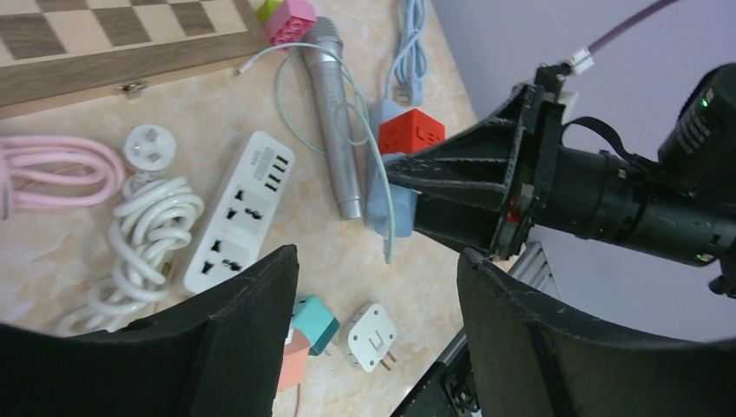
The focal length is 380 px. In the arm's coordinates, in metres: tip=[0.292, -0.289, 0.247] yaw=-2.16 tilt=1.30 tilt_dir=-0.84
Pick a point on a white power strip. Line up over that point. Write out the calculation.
White power strip: at (223, 248)
Where the gripper would land: (190, 298)
Gap right in the picture ≈ 0.011 m
Gap up in the picture ≈ 0.040 m
Picture right, in the arm's axes = (cos(yaw), sin(yaw)) = (cos(-2.16), sin(-2.16)) = (-0.556, -0.831)
Picture up, in the arm's axes = (-sin(yaw), cos(yaw)) = (0.831, -0.556)
Move = gap right * picture right + gap up * picture up = 0.011 * (-0.556, -0.831) + 0.040 * (0.831, -0.556) = (0.027, -0.031) m
Goal = tip + move = (0.292, -0.289) + (0.027, -0.031) = (0.319, -0.320) m
Length of the move = sqrt(0.027^2 + (-0.031)^2) = 0.041 m
Lined up already (within 0.02 m)? 0.041 >= 0.02, so no
